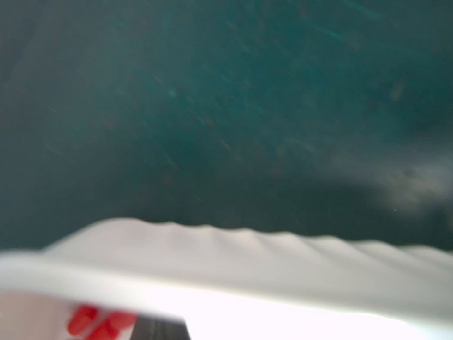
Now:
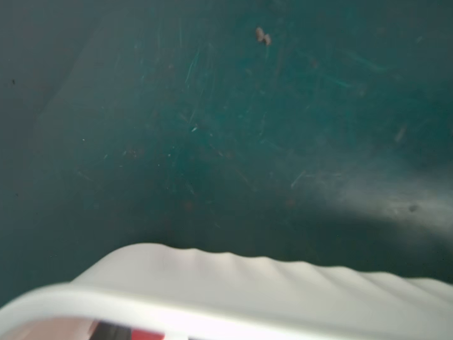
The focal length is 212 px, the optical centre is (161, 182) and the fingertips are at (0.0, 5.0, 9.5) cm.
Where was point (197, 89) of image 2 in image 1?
[174, 47]
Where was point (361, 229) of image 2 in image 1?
[352, 197]
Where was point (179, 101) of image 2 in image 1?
[154, 62]
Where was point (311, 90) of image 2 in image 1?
[300, 44]
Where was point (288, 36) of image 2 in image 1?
out of view
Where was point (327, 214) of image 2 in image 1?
[316, 182]
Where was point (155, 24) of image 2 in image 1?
out of view
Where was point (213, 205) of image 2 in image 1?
[196, 177]
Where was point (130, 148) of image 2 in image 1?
[104, 119]
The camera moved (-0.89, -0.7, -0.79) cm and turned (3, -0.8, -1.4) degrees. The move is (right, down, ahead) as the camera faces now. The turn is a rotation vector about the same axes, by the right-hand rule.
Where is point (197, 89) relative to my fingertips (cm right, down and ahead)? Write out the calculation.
Match in image 1: (174, 47)
Lens distortion: small
Corrected for the turn = (174, 47) rotated by (-3, 0.8, 1.4) degrees = (180, 62)
Disparity in y = 62 - 89 = -27 px
Pixels from centre = 62 - 182 = -120 px
Depth = (focal length · move down - pixels from centre · move ahead) / disparity = (212 · (-0.7) - (-120) · (-0.79)) / (-27) = (-148.4 - 94.8) / (-27) = -243.2 / (-27) = 9.0 cm
Right of the camera ≈ 1.5 cm
Down from the camera ≈ -3.7 cm
From the fingertips = (right, down, depth) - fingertips = (1.5, -3.7, 9.0) - (0.0, 5.0, 9.5) = (1.5, -8.7, -0.5) cm
Between the fingers? no
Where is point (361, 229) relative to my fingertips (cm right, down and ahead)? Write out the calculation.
Match in image 1: (352, 197)
Lens distortion: small, but non-square pixels can throw off triangulation
Estimated depth ≈ 9.3 cm
Right of the camera ≈ 8.8 cm
Down from the camera ≈ 1.9 cm
From the fingertips = (right, down, depth) - fingertips = (8.8, 1.9, 9.3) - (0.0, 5.0, 9.5) = (8.8, -3.1, -0.2) cm
Between the fingers? no
